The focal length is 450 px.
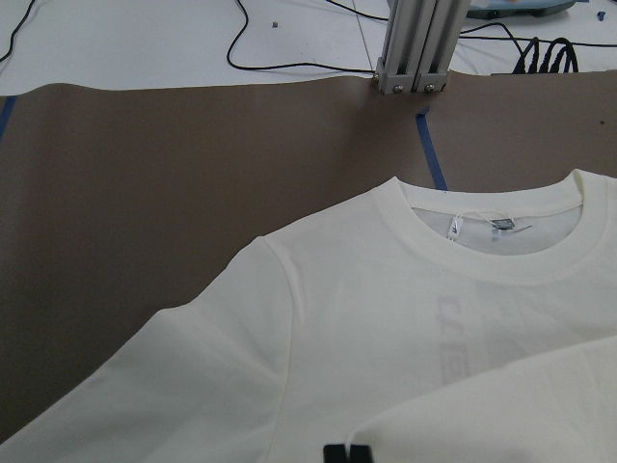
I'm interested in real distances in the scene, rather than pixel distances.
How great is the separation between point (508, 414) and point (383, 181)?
0.205 metres

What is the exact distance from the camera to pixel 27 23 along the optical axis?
2.256ft

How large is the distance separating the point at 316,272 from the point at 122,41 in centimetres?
53.8

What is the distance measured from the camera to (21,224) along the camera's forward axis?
1.177 feet

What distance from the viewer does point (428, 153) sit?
1.359 ft

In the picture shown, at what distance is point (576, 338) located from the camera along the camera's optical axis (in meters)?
0.320

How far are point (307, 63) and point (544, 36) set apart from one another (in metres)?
0.389

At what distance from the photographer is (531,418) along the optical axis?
27.8 cm

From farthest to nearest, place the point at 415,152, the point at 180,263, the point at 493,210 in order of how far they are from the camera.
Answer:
the point at 415,152, the point at 493,210, the point at 180,263

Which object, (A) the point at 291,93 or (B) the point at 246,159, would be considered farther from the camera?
(A) the point at 291,93

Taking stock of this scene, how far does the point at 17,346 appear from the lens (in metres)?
0.304

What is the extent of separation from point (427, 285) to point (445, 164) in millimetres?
129

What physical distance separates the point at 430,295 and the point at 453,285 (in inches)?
0.84

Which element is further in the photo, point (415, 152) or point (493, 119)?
point (493, 119)

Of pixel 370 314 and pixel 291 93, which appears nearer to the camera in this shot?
pixel 370 314

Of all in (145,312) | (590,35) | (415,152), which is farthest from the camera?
(590,35)

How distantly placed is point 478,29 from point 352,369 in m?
0.634

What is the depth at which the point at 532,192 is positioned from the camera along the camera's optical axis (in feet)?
1.288

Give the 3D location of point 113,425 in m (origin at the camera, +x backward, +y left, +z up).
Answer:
(-0.278, 0.123, -0.122)

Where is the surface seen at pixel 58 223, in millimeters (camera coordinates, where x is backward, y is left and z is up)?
(-361, 203, 5)

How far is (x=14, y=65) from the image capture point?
0.633m

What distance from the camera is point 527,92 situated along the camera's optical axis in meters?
0.468

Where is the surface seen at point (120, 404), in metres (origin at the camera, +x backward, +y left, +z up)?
(-0.285, 0.121, -0.112)
